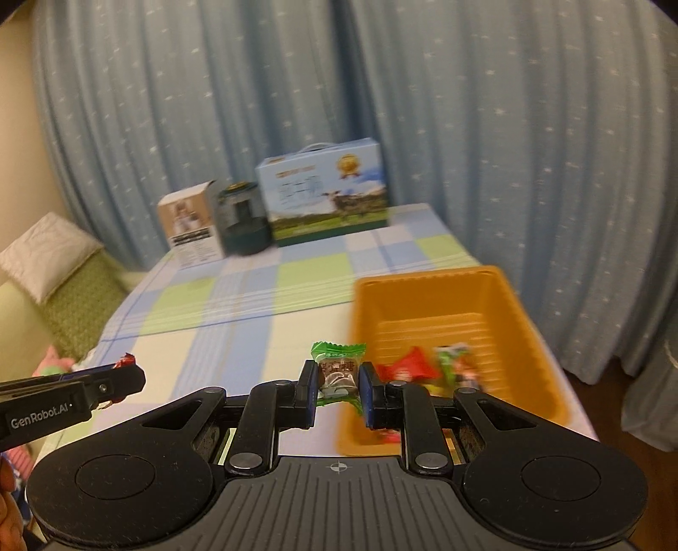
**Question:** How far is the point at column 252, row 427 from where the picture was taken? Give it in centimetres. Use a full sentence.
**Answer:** The range from the camera to the point at column 252, row 427 is 7.0 cm.

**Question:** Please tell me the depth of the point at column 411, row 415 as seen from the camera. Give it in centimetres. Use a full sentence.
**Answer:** From the lens, the point at column 411, row 415 is about 7.6 cm away.

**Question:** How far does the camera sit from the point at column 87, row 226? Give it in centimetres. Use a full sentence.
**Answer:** The point at column 87, row 226 sits 126.8 cm from the camera.

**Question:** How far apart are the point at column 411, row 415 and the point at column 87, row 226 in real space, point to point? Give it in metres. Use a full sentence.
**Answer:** From the point at column 411, row 415 to the point at column 87, row 226 it is 1.821 m.

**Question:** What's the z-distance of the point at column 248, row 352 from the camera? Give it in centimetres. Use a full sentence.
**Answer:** The depth of the point at column 248, row 352 is 47.8 cm.

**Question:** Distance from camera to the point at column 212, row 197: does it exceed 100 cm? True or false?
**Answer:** False

